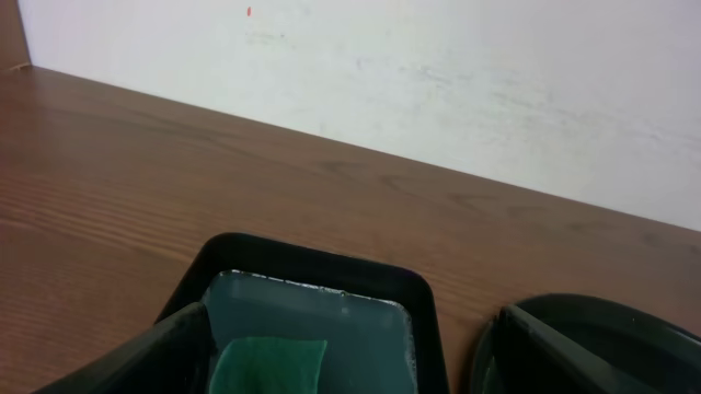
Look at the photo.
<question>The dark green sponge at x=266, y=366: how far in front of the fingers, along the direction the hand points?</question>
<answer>3.2 inches</answer>
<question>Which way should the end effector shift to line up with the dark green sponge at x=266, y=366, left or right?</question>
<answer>Left</answer>
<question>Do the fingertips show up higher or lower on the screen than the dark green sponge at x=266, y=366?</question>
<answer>Higher</answer>
